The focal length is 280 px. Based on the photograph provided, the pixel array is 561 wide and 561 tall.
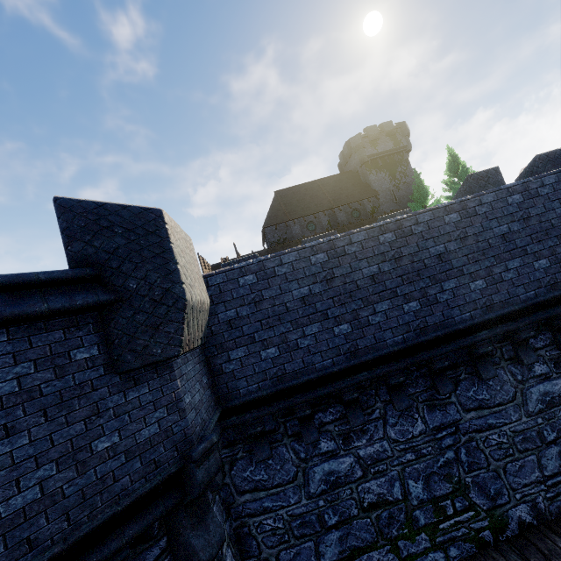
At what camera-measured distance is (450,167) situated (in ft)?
102

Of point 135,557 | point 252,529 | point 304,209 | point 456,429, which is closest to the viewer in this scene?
point 135,557

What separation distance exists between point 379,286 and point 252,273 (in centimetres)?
260

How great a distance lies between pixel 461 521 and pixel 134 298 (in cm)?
760

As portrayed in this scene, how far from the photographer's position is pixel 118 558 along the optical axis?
2.84 m

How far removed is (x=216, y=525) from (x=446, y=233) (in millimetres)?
6490

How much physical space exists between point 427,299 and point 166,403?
509 centimetres

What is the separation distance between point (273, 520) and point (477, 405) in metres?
4.86

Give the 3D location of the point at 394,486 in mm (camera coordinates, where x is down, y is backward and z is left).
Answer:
(4219, -5758, -2330)

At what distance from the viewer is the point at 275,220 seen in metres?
34.8

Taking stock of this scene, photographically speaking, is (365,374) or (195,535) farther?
(365,374)

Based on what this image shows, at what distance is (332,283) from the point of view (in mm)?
5672

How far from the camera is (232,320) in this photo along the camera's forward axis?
548 cm

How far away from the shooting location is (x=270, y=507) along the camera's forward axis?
5.59 metres

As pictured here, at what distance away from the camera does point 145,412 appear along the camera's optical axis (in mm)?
3314

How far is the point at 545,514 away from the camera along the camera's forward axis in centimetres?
585

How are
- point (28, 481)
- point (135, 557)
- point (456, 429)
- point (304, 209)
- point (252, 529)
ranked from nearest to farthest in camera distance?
point (28, 481)
point (135, 557)
point (252, 529)
point (456, 429)
point (304, 209)

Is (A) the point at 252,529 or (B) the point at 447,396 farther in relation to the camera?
(B) the point at 447,396

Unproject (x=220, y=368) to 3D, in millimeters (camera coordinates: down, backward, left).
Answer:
(1686, -5367, 1149)

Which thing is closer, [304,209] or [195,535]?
[195,535]

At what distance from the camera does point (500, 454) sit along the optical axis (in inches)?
234

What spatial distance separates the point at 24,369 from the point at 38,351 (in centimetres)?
19

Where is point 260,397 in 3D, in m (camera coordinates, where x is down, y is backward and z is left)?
(2.21, -5.31, 0.37)
